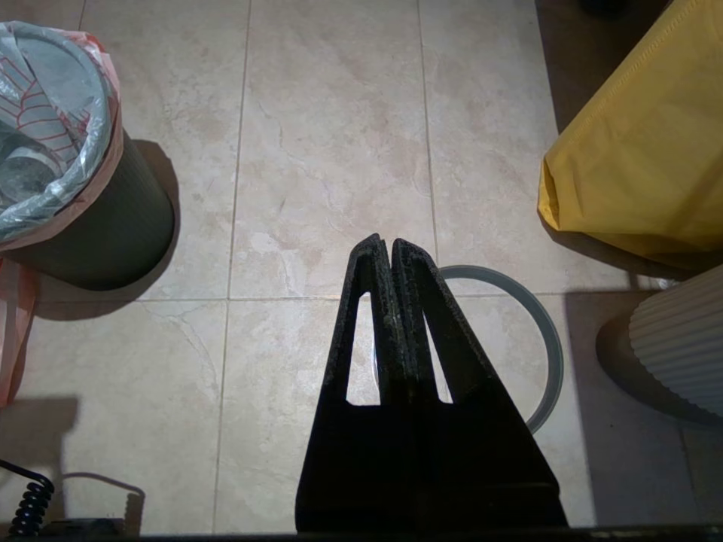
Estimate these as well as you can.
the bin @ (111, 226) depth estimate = 23.2 inches
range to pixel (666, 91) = 19.0 inches
